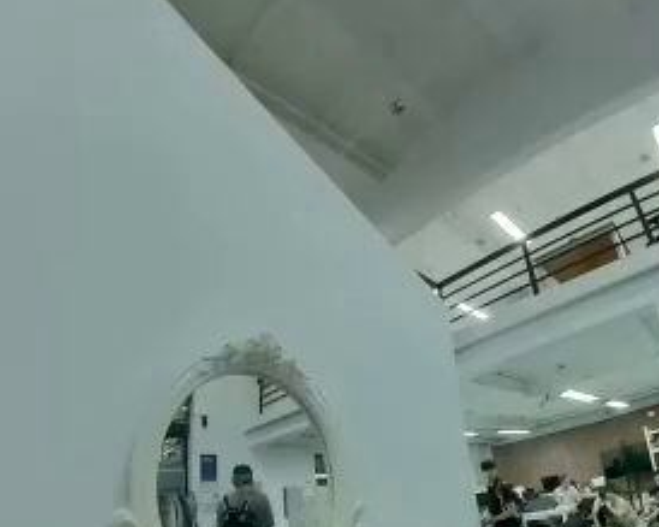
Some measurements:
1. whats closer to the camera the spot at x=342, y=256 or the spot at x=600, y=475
spot at x=342, y=256
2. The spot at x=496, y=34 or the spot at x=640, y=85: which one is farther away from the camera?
spot at x=496, y=34
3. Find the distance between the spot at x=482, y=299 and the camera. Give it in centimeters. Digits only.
380
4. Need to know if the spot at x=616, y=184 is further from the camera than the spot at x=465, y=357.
yes
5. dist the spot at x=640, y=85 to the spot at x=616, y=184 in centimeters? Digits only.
155
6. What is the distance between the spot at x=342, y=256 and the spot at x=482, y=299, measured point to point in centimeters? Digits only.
293
